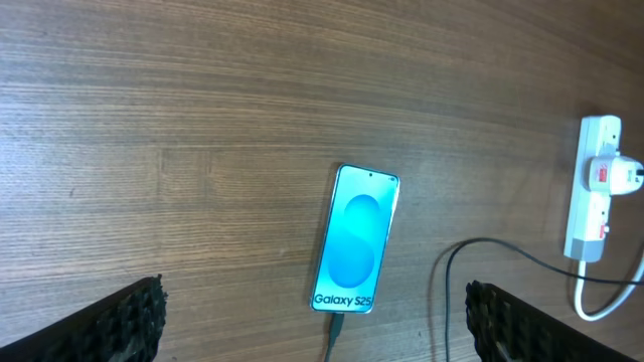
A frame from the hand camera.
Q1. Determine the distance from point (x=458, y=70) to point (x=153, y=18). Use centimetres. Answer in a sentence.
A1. The straight-line distance between point (x=458, y=70) and point (x=153, y=18) is 30.7 cm.

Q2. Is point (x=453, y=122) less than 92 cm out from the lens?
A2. Yep.

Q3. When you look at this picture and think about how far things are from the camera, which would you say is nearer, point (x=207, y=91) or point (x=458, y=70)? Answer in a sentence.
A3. Measured from the camera, the closer of point (x=207, y=91) and point (x=458, y=70) is point (x=207, y=91).

